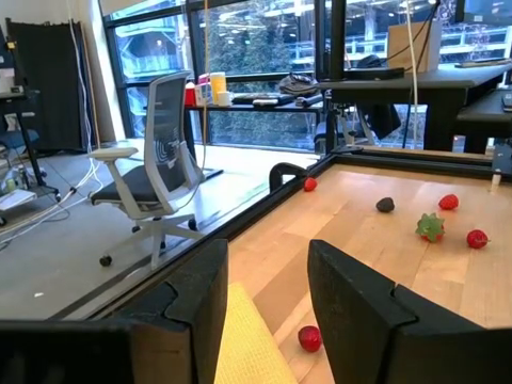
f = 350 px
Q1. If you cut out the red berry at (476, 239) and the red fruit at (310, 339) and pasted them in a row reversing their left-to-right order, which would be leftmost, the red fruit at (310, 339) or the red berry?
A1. the red berry

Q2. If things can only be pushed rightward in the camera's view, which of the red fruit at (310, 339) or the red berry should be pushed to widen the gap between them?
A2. the red berry

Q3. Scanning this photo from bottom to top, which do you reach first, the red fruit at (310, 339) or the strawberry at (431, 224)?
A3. the red fruit

